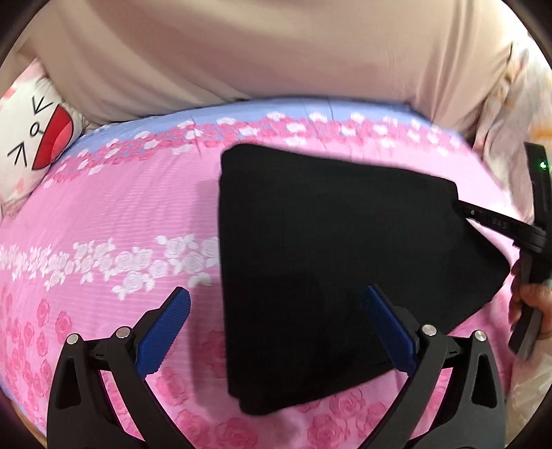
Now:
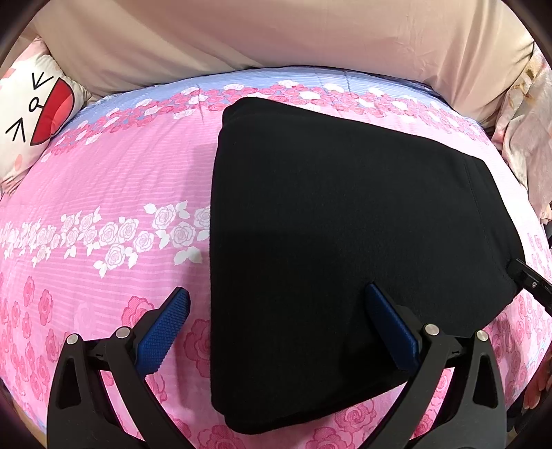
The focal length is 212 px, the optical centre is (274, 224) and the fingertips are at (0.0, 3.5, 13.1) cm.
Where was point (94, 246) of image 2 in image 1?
[111, 273]
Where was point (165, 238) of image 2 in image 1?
[178, 265]
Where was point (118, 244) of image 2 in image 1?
[134, 271]
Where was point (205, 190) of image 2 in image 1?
[209, 223]
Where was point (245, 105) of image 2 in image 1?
[241, 152]
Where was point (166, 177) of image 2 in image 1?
[173, 211]
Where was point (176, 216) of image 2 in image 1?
[186, 247]
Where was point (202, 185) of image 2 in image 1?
[206, 219]
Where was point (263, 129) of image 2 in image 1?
[256, 173]
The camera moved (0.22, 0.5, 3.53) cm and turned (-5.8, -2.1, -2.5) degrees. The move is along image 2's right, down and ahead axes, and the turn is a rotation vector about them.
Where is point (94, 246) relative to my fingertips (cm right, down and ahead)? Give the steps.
Match in image 1: (111, 273)
Lens distortion: too large to triangulate
Estimated depth: about 14.3 cm
Right of the camera: about -16.7 cm
Down from the camera: about 2.0 cm
From the fingertips = (right, down, depth) - fingertips = (-16.7, 2.0, 14.3) - (0.0, 3.5, 13.1) = (-16.7, -1.5, 1.2) cm
Would closing now pinch that exact spot? no
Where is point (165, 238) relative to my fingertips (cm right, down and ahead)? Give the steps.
Match in image 1: (178, 265)
Lens distortion: small
Without the rotation = (178, 265) rotated by (5.8, 2.1, 2.5) degrees = (187, 239)
Disparity in x = 187 - 165 = 22 px
Pixels from centre = 187 - 274 = -87 px
Depth = (focal length * move right - pixels from centre * move ahead) / disparity = (212 * 0.22 - (-87) * 3.53) / 22 = (46.64 - (-307.11)) / 22 = 353.75 / 22 = 16.1 cm
Right of the camera: about -9.1 cm
Down from the camera: about 1.1 cm
From the fingertips = (right, down, depth) - fingertips = (-9.1, 1.1, 16.1) - (0.0, 3.5, 13.1) = (-9.1, -2.4, 3.0) cm
Would closing now pinch that exact spot? no
